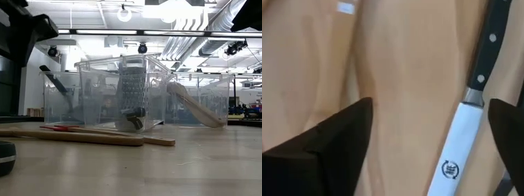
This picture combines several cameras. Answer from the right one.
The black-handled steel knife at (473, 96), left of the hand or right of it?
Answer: right
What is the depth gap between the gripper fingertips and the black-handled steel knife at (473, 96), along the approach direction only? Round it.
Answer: 0.09 m
